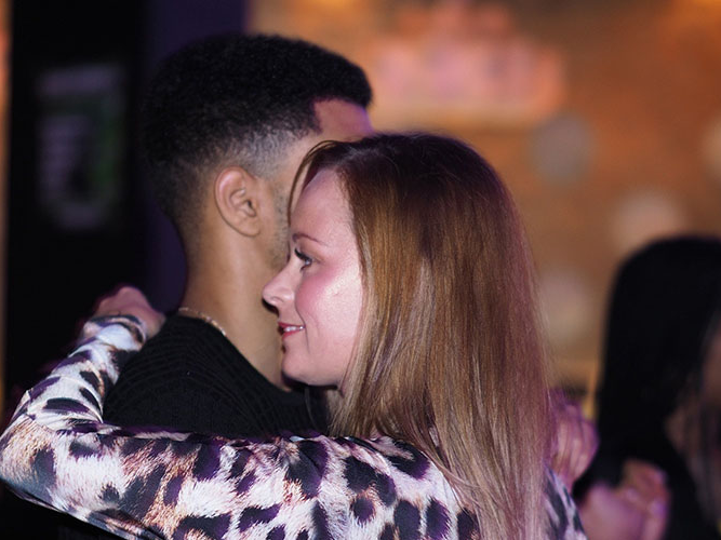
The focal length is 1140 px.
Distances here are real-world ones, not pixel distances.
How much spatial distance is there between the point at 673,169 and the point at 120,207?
3.23 metres

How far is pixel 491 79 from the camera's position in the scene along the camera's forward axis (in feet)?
20.6

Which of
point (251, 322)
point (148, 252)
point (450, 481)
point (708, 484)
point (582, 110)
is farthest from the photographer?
point (582, 110)

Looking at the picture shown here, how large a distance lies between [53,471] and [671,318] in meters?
1.70

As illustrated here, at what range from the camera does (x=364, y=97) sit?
1929mm

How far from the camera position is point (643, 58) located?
614 cm

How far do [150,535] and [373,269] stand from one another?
0.41 m

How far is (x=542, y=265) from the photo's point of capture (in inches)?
244

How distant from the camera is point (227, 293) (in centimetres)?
178

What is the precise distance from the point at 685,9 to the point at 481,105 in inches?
47.6

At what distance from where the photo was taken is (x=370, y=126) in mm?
1876

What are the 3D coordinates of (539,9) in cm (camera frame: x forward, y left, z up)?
(625, -99, 144)

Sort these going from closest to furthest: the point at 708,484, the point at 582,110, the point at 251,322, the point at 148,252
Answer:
the point at 251,322 < the point at 708,484 < the point at 148,252 < the point at 582,110

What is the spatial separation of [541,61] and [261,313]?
15.6ft

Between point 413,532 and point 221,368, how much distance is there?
1.56ft

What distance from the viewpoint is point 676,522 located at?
2371 mm

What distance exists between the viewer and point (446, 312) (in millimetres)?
1397

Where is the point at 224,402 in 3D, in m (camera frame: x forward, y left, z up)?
(1.59, 0.19, -0.18)

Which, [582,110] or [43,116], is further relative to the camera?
[582,110]

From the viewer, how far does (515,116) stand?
6269 mm

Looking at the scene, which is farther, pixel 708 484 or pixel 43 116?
pixel 43 116

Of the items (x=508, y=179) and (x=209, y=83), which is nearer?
(x=209, y=83)

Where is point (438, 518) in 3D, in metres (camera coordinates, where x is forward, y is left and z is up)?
(1.32, -0.09, -0.29)
